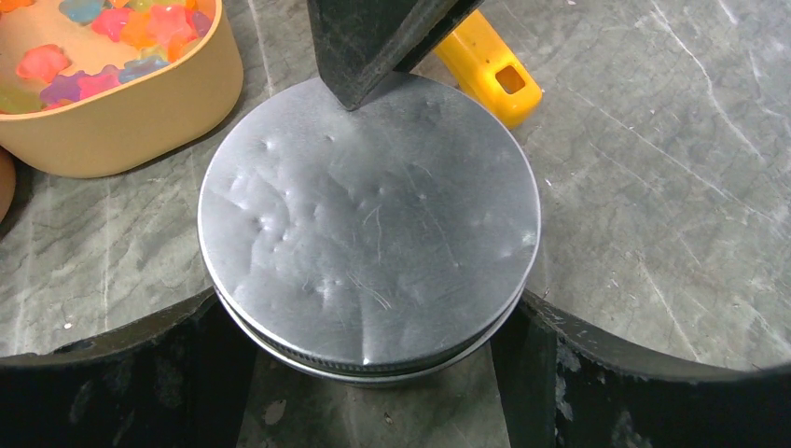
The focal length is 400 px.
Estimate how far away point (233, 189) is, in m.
0.10
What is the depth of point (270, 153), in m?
0.10
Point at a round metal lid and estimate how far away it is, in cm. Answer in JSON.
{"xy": [369, 215], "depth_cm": 9.3}
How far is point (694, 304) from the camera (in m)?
0.16
